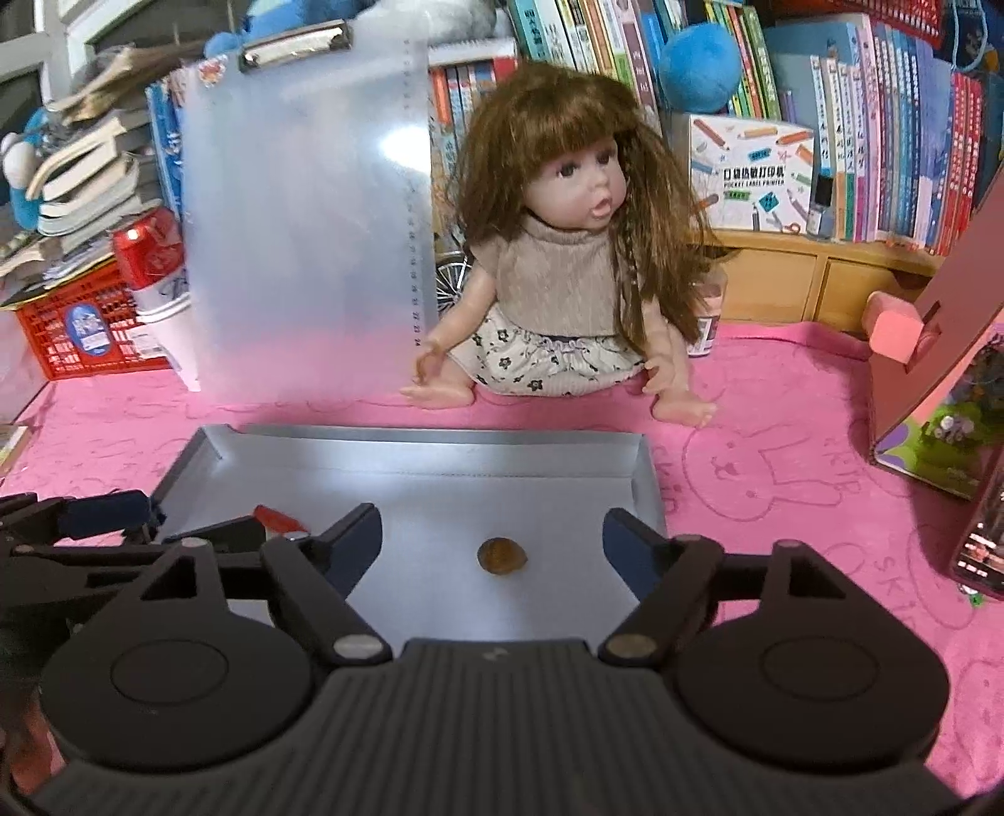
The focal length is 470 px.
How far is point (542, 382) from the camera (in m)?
0.329
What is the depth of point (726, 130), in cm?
29.5
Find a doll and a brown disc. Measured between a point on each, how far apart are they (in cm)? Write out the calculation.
Doll: pixel (558, 250), depth ≈ 29.5 cm
Brown disc: pixel (500, 555), depth ≈ 22.5 cm
Difference across the image ≈ 18.0 cm
Depth difference = 29.5 - 22.5 = 7.0 cm
Straight-line distance = sqrt(difference across the image^2 + depth difference^2) = sqrt(18.0^2 + 7.0^2) = 19.3 cm
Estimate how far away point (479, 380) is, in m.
0.344
